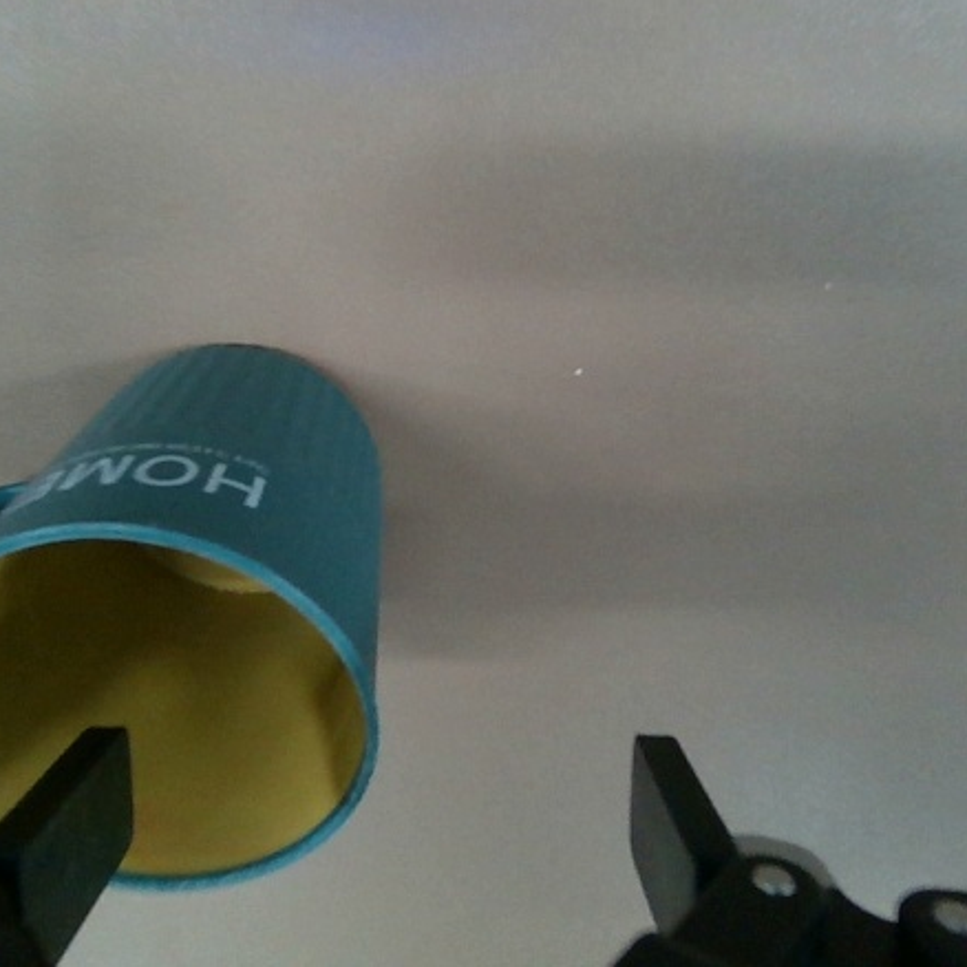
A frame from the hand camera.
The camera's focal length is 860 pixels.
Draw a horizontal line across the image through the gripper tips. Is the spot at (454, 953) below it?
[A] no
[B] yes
[B] yes
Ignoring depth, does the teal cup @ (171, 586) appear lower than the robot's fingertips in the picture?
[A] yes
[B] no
[B] no
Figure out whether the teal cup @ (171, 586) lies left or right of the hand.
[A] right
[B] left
[B] left
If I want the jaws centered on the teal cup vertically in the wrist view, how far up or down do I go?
1.0 cm up
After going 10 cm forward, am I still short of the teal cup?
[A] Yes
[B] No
[B] No
